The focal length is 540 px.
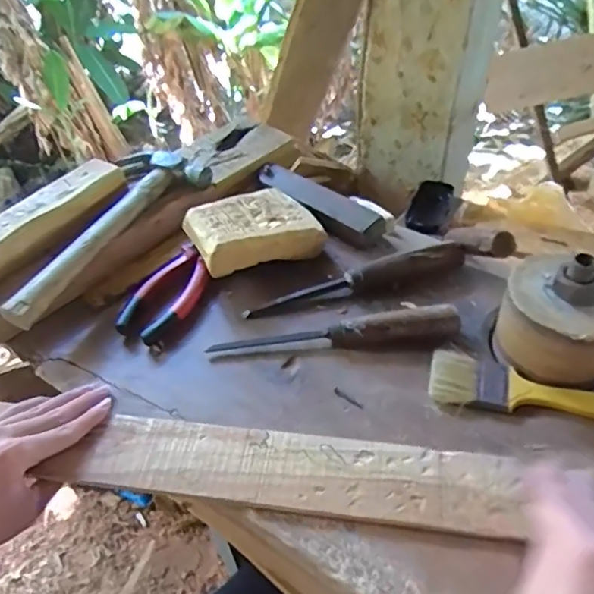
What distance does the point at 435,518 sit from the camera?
1.329 feet

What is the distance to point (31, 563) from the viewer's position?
118.3cm

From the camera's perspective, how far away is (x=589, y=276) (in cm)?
44.3

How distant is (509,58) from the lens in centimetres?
170.0

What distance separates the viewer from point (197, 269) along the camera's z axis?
592 mm

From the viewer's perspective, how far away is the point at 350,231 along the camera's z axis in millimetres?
610

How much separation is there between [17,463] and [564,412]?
0.443 meters

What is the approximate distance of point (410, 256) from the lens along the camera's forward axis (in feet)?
1.864

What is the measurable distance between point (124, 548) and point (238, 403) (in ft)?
2.794

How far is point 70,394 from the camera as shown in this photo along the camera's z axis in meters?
0.499

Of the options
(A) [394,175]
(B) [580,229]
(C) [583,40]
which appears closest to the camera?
(B) [580,229]

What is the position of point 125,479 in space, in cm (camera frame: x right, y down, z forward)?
(-14.0, 14.8, 44.4)

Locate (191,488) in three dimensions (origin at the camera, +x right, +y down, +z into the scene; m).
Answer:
(-0.084, 0.151, 0.433)

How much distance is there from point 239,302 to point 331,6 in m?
0.576

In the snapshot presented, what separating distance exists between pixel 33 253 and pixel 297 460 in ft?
1.206

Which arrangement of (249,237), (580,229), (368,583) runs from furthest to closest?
(580,229) > (249,237) > (368,583)

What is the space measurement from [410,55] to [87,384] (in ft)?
1.963

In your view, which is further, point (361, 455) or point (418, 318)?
point (418, 318)

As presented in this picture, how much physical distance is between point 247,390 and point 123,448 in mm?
121

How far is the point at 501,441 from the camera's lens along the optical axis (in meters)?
0.452

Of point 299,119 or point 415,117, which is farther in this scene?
point 299,119

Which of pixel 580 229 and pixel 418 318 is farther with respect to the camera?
pixel 580 229

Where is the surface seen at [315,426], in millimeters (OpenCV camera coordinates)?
(16, 113, 481)
